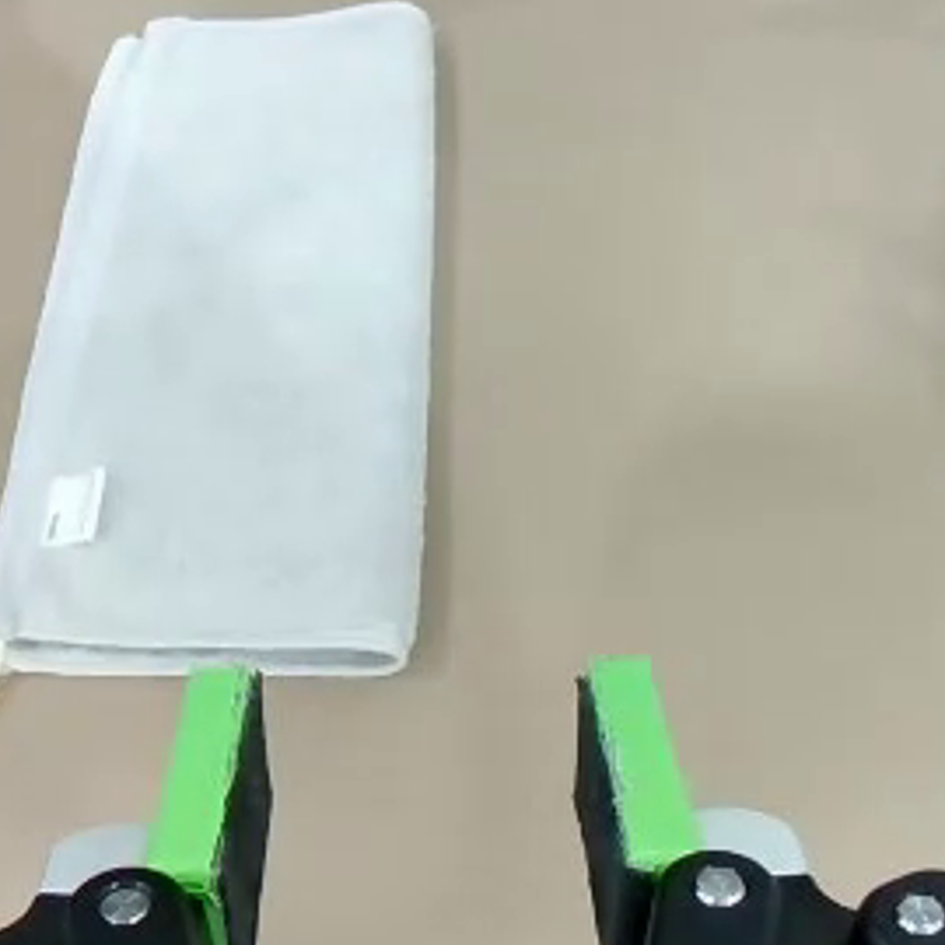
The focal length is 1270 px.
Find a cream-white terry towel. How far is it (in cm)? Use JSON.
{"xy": [211, 498], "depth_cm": 49.1}
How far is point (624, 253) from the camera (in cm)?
56.1
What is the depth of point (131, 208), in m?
0.58
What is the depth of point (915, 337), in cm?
53.3
